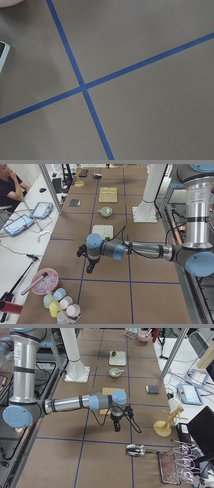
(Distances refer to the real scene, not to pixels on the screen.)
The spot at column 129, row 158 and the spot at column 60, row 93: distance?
168 millimetres
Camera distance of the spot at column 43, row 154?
354 millimetres
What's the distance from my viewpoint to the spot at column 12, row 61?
377 millimetres
